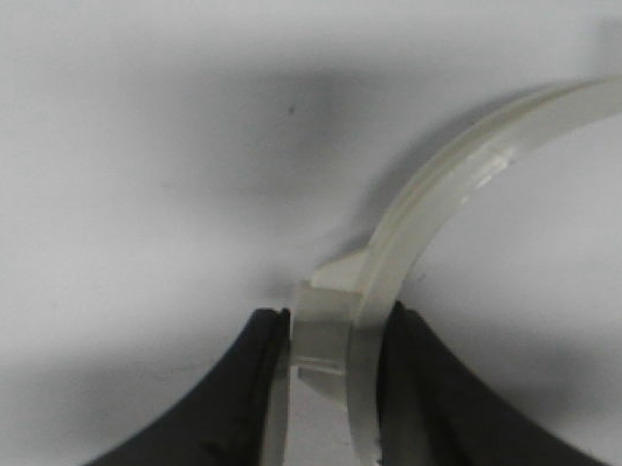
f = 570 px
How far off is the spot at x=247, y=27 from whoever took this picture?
5.3 in.

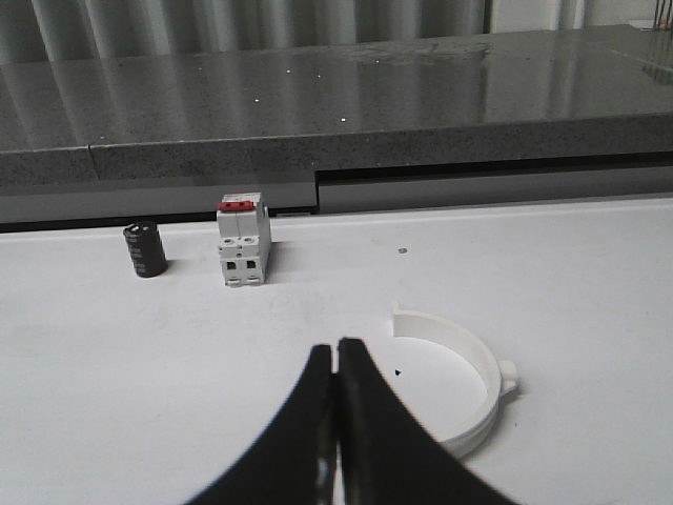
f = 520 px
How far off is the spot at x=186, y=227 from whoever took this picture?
22.8 in.

